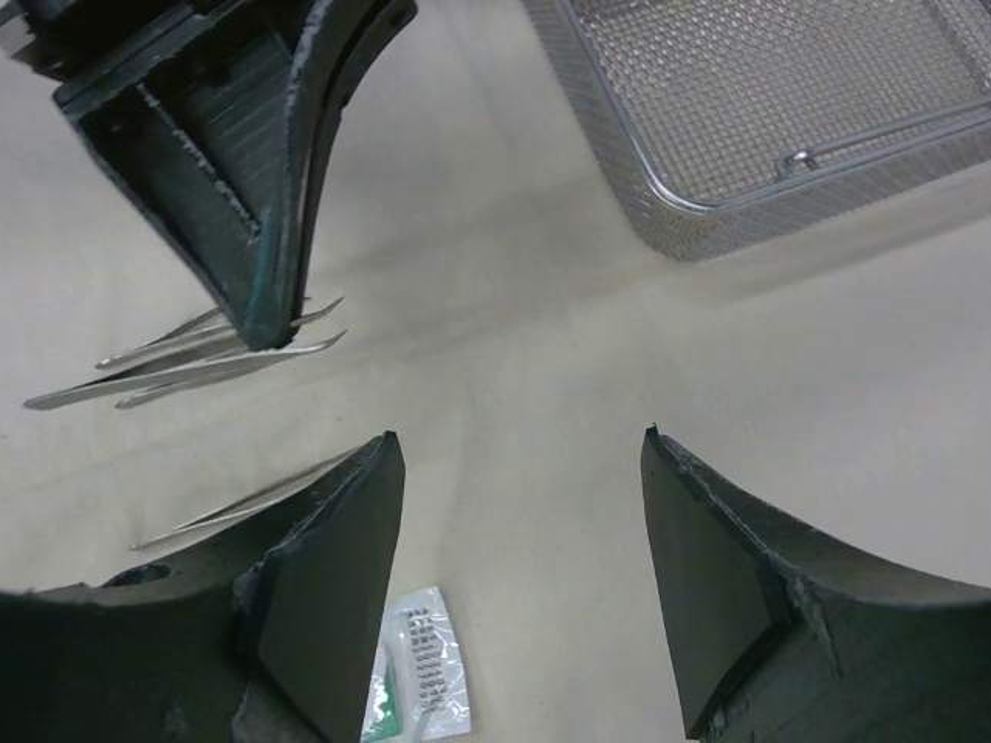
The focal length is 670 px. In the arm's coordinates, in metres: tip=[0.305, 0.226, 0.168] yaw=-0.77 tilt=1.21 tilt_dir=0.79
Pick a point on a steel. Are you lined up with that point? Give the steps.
Steel: at (706, 81)
Where the gripper would land, going straight down: (510, 521)
Gap right in the image ≈ 0.106 m
Gap up in the image ≈ 0.238 m
Image right, in the arm's axes = (cos(yaw), sin(yaw)) = (cos(-0.77), sin(-0.77)) = (0.718, -0.696)
Image up, in the arm's axes = (-sin(yaw), cos(yaw)) = (0.696, 0.718)
Move = gap right × image right + gap up × image up = 0.106 × (0.718, -0.696) + 0.238 × (0.696, 0.718) = (0.242, 0.097) m
Target = tip + move = (0.305, 0.226) + (0.242, 0.097) = (0.547, 0.323) m
Distance to move = √(0.242² + 0.097²) = 0.261 m
Lined up (within 0.02 m)? 0.261 ≥ 0.02, so no
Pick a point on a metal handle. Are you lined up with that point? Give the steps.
Metal handle: at (920, 119)
Where the gripper would land, going straight down: (510, 521)
Gap right in the image ≈ 0.175 m
Gap up in the image ≈ 0.164 m
Image right, in the arm's axes = (cos(yaw), sin(yaw)) = (cos(-0.77), sin(-0.77)) = (0.718, -0.696)
Image up, in the arm's axes = (-sin(yaw), cos(yaw)) = (0.696, 0.718)
Move = gap right × image right + gap up × image up = 0.175 × (0.718, -0.696) + 0.164 × (0.696, 0.718) = (0.240, -0.004) m
Target = tip + move = (0.305, 0.226) + (0.240, -0.004) = (0.545, 0.222) m
Distance to move = √(0.240² + (-0.004)²) = 0.240 m
Lined up (within 0.02 m)? 0.240 ≥ 0.02, so no
